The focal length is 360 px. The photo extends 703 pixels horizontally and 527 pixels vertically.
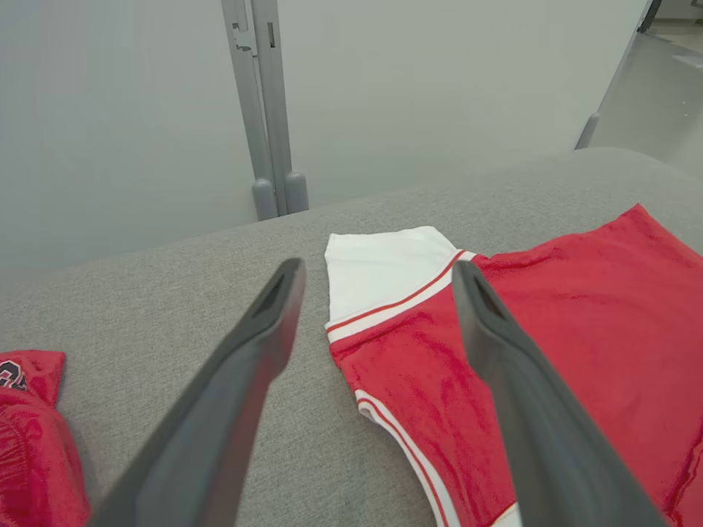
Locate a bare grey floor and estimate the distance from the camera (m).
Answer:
(675, 110), 1.748 m

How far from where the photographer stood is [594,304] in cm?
31.6

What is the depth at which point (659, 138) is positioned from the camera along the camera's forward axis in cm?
151.3

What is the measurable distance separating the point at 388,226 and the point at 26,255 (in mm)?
620

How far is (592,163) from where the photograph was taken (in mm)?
532

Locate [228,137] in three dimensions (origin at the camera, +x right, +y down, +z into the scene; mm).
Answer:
(-210, -216, 614)

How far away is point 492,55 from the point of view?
72.4cm

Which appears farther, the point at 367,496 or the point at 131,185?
the point at 131,185

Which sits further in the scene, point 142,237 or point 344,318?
point 142,237

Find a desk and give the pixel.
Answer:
(192,293)

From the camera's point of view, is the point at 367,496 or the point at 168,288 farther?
the point at 168,288

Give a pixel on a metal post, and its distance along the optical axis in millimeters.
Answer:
[261,110], 605 millimeters

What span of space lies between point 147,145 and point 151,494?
631 millimetres

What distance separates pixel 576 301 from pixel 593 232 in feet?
0.410

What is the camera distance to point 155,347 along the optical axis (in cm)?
28.3

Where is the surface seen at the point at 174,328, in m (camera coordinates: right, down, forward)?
(-0.143, 0.052, 0.295)

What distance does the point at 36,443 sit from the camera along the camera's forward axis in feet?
0.654

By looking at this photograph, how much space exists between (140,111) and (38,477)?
503mm

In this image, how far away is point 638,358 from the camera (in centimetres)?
28.1

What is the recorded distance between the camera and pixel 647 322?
30.6 centimetres
